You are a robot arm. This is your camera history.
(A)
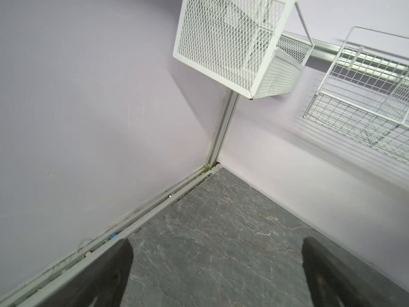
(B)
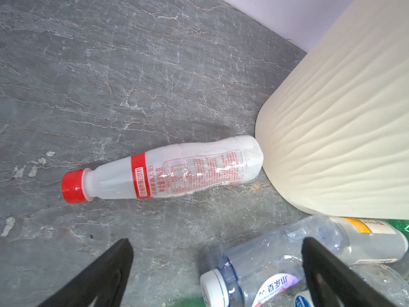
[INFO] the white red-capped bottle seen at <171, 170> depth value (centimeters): 17.5
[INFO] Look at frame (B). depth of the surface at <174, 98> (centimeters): 26.3
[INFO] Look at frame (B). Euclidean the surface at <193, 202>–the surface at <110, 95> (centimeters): 17.1
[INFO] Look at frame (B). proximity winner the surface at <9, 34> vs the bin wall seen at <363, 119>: bin wall seen at <363, 119>
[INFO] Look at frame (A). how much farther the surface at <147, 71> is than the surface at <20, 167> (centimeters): 7.1
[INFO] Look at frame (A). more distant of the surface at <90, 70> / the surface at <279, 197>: surface at <279, 197>
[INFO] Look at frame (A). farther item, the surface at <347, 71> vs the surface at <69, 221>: surface at <347, 71>
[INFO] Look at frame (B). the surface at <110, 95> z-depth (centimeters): 23.4
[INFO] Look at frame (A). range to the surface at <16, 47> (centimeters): 16.5
